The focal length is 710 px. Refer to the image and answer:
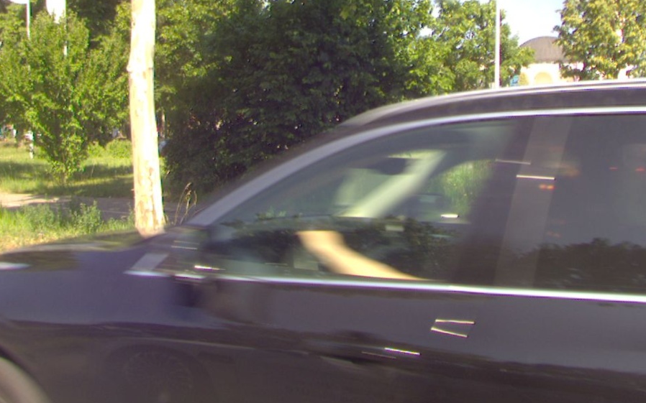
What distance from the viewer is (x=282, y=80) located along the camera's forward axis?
13759 mm

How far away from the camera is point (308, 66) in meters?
14.1

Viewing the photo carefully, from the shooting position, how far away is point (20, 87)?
20.1 meters

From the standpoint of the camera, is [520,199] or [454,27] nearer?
[520,199]

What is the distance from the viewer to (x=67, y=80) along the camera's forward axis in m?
19.7

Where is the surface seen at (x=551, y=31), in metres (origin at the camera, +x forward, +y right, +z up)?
(20.96, 6.67, 4.82)

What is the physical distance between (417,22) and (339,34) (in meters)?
2.65

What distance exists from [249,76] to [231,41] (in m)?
0.93

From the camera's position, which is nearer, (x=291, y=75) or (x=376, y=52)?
(x=291, y=75)

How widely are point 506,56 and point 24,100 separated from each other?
24348 millimetres

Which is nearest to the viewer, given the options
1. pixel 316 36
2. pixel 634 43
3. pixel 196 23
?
pixel 316 36

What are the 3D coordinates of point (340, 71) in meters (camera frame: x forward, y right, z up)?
(14.85, 0.36, 2.66)

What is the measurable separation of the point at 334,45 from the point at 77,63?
9.49m

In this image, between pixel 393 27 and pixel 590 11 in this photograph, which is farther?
pixel 590 11

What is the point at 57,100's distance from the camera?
1944 centimetres

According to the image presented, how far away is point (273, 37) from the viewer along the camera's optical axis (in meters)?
13.9

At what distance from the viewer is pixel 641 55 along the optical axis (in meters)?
19.3

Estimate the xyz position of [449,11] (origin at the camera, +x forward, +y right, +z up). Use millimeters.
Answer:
(35686, 6384, 9243)

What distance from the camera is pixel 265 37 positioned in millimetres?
14008

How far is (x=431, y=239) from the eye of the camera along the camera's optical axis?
3.38 metres

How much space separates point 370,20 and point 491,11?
76.3 feet

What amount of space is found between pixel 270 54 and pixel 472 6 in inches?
938

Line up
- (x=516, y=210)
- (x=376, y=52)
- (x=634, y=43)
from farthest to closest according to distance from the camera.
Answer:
1. (x=634, y=43)
2. (x=376, y=52)
3. (x=516, y=210)
